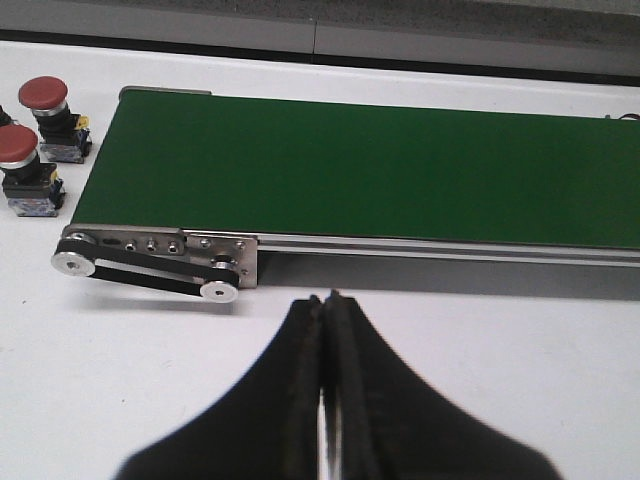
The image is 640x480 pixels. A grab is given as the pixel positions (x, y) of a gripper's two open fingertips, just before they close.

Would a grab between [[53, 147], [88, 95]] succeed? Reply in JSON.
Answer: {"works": true}

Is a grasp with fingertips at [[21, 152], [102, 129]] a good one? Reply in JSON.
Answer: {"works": false, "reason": "slips"}

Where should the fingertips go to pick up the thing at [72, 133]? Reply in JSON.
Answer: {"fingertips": [[16, 128], [89, 108]]}

